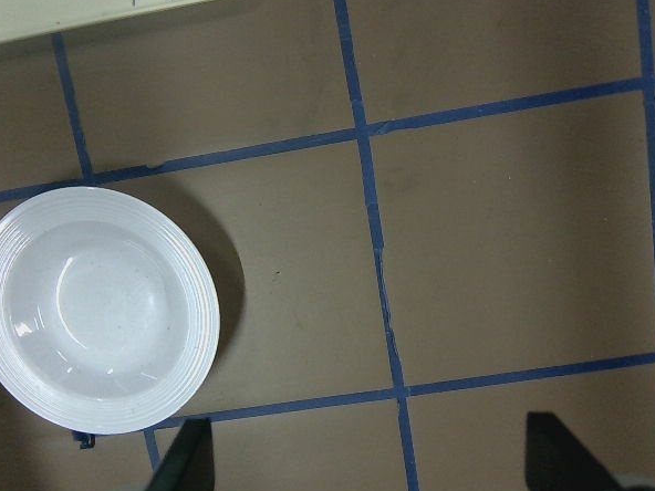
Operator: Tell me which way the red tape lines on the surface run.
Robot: The tape is blue, not red; its lines cross in a grid.
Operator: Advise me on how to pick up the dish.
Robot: Grip it gently by the rim and keep it level so it doesn't slip or chip.
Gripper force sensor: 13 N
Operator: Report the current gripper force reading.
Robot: The gripper force sensor reads 13 N.
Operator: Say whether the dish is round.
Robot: Yes, the dish is round.
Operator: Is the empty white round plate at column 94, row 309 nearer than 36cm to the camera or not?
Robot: No.
